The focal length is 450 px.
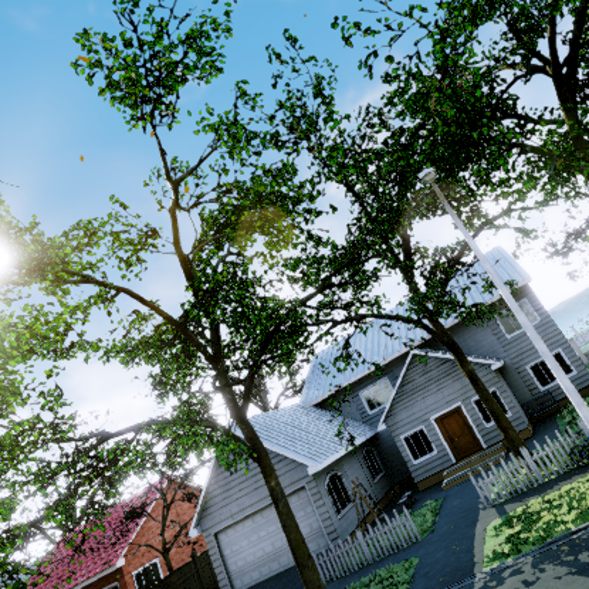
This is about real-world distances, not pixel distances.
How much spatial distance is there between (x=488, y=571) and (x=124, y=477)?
189ft

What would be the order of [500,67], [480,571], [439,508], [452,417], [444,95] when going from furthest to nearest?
[452,417] > [439,508] > [500,67] > [480,571] > [444,95]

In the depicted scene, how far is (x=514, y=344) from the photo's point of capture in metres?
23.9

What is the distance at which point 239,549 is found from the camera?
2155 centimetres

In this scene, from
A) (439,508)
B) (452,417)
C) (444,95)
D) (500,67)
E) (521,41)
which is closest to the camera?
(444,95)

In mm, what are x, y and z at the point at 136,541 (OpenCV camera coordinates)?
(-9024, 14237, 30357)

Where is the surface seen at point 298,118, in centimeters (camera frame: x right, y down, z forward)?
(17, -553, 1361)

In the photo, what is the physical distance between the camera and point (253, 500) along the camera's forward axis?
838 inches

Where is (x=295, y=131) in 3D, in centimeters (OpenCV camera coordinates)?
(9, -551, 1466)

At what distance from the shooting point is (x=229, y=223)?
16.3m

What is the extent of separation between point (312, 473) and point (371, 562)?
395 centimetres

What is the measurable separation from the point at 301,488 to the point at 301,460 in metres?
1.28

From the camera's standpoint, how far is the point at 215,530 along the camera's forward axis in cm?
2202

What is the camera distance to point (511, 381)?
2389 centimetres

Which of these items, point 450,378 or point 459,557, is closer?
point 459,557

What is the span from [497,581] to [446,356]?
12.5 metres

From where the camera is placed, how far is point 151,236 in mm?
17583

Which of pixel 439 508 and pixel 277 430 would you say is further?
pixel 277 430

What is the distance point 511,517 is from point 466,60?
12.5 m

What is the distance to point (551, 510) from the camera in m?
12.3

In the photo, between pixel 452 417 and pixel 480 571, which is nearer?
pixel 480 571

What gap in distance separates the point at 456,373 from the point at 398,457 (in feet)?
22.4

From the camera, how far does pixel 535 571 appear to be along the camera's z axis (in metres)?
10.1
